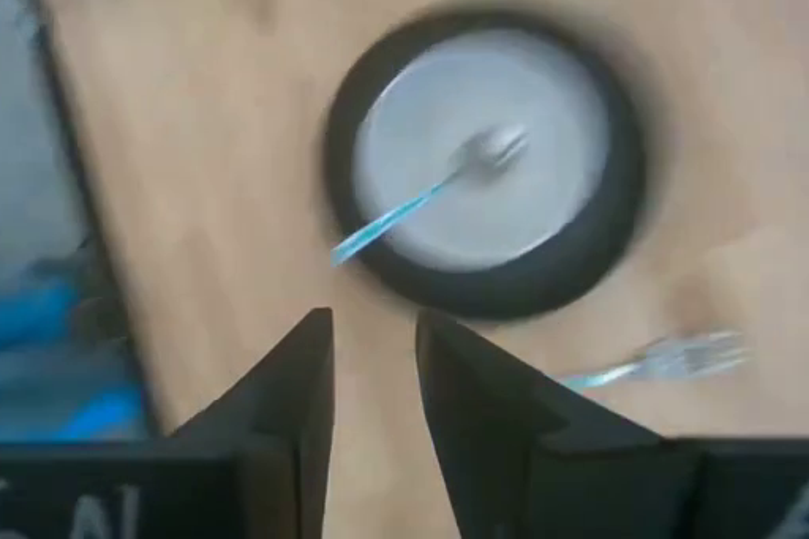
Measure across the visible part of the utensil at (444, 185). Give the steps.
Actual span ~ 18.1 cm
Edges: (341, 263), (522, 128)
Apparent span = sqrt((522 - 341)**2 + (263 - 128)**2) = 226 px
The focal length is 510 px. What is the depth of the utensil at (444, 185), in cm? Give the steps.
Depth = focal length * actual span / apparent span = 510 * 18.1 / 226 = 40.8 cm
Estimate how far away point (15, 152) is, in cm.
55.1
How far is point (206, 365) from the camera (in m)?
0.472
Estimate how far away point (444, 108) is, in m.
0.415
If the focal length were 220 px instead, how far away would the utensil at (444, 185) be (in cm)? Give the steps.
Depth = focal length * actual span / apparent span = 220 * 18.1 / 226 = 17.6 cm
